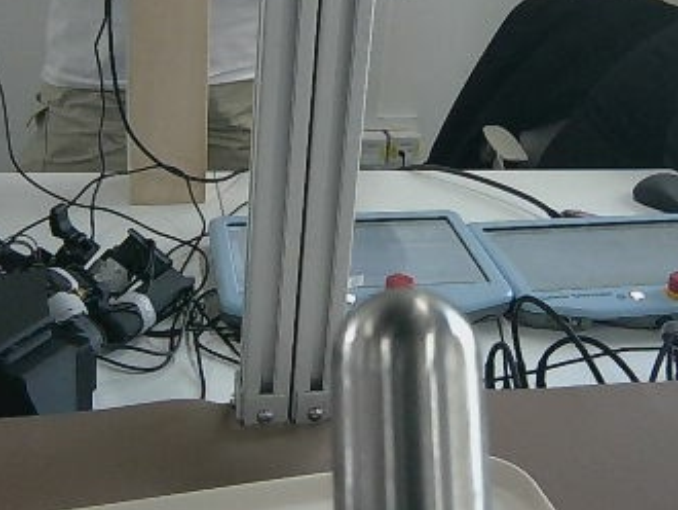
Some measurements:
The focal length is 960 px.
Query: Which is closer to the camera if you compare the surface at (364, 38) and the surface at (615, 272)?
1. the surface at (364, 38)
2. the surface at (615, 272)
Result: 1
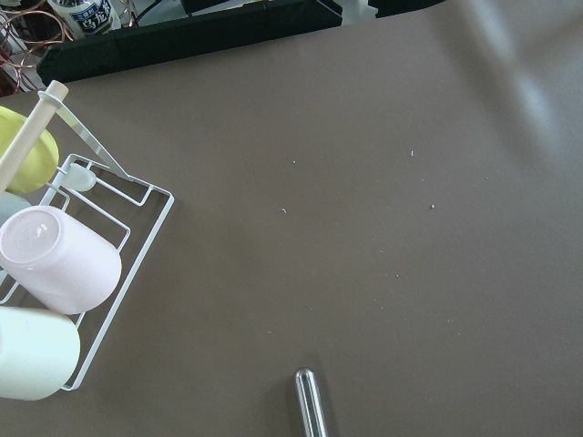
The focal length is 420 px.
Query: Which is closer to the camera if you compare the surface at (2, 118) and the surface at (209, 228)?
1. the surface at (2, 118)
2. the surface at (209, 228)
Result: 1
